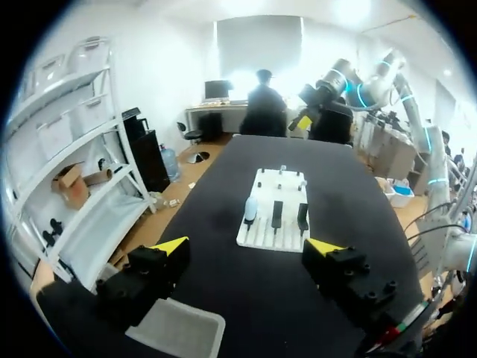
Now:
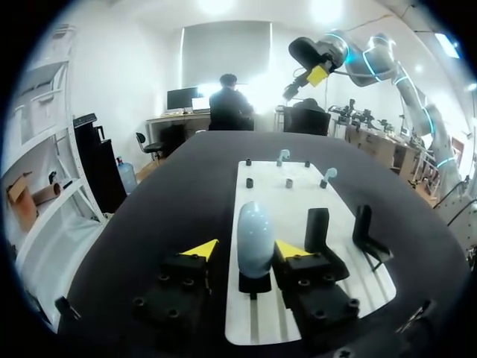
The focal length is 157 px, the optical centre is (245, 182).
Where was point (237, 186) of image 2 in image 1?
[253, 186]
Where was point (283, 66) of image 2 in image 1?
[315, 60]
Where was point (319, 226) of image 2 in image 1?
[276, 208]
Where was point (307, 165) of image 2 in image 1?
[298, 174]
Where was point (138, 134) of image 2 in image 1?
[179, 124]
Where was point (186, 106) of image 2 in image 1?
[223, 96]
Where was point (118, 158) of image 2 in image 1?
[161, 145]
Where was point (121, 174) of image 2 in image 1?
[164, 158]
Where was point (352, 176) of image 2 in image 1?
[330, 184]
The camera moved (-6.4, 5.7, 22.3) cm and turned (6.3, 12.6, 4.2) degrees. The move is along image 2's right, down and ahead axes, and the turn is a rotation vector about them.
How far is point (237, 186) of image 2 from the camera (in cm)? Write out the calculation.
Same point in image 1: (253, 186)
Lens distortion: small
Without the rotation = (253, 186) rotated by (-6.3, -12.6, -4.2) degrees = (219, 204)
Disparity in x = 219 - 237 = -18 px
Pixels from centre = 219 - 245 = -26 px
Depth = (focal length × move right - pixels from centre × move ahead) / disparity = (157 × (-6.4) - (-26) × 22.3) / (-18) = (-1004.8 - (-579.8)) / (-18) = -425 / (-18) = 23.6 cm
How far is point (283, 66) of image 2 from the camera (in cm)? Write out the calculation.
Same point in image 1: (315, 60)
Lens distortion: too large to triangulate
Depth by eye ≈ 201.2 cm
